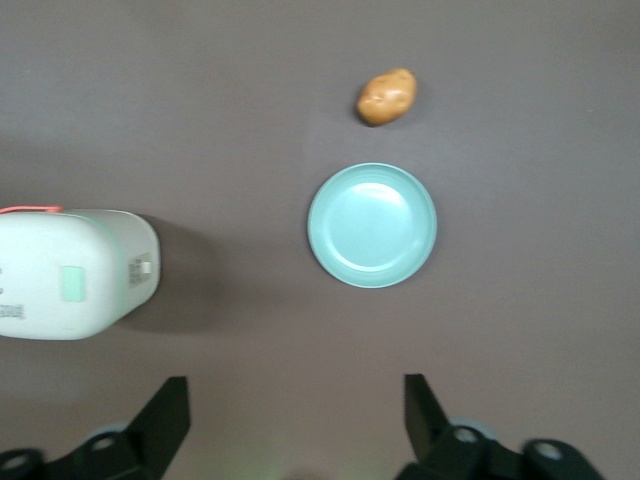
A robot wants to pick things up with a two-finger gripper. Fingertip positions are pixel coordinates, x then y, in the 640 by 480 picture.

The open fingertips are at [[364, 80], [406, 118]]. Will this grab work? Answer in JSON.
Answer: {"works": true}

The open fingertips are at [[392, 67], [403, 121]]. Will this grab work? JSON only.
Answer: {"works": true}

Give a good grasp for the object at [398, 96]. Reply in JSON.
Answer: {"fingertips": [[375, 72], [397, 125]]}

